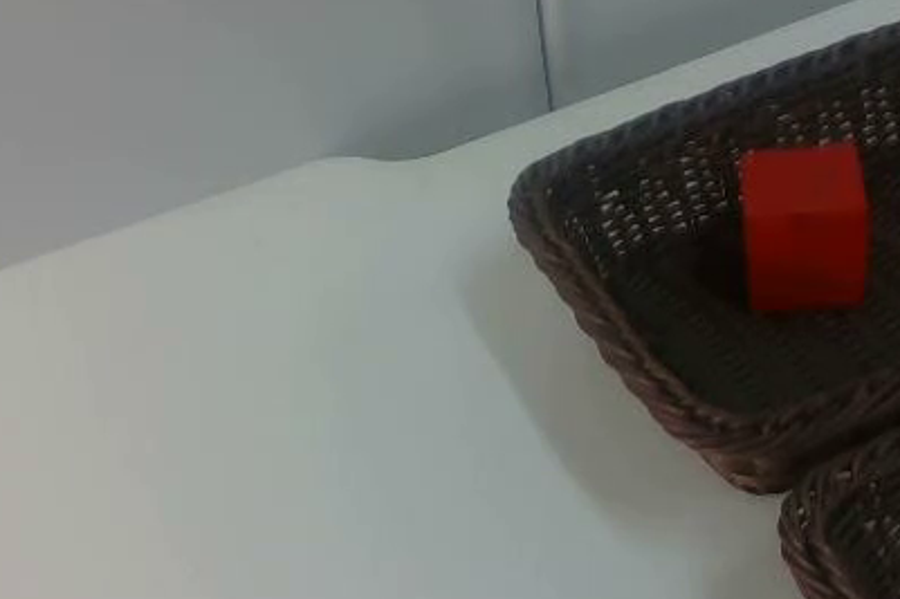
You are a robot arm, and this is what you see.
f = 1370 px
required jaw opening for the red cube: 49 mm
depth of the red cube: 562 mm
